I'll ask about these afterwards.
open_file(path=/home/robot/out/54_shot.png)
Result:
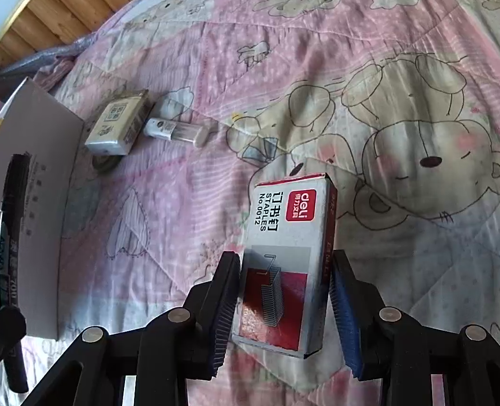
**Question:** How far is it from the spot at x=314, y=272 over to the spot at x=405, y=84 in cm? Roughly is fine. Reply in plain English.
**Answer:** Close to 16 cm.

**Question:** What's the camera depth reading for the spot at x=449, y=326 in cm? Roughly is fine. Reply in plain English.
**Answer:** 12 cm or so.

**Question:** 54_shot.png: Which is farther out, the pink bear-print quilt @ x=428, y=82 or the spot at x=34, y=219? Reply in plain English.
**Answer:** Probably the spot at x=34, y=219.

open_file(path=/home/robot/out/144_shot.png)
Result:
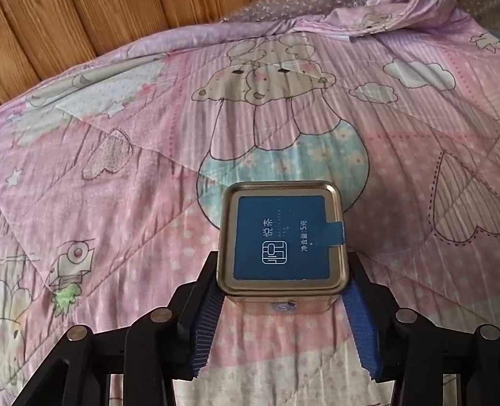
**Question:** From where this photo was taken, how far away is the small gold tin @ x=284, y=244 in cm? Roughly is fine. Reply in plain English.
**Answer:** It's 11 cm away.

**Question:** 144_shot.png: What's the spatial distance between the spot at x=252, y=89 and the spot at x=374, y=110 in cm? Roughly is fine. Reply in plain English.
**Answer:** About 10 cm.

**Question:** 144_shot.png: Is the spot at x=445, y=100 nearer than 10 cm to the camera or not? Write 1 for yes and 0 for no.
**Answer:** 0

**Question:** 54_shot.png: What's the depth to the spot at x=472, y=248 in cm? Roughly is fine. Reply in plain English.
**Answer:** About 12 cm.

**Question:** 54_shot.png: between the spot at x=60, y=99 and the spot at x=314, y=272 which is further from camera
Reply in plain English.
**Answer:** The spot at x=60, y=99 is further away.

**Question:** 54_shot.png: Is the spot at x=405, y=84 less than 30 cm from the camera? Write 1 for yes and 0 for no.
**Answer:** 1

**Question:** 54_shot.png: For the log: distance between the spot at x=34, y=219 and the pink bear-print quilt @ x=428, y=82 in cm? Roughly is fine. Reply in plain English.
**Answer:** I get 40 cm.

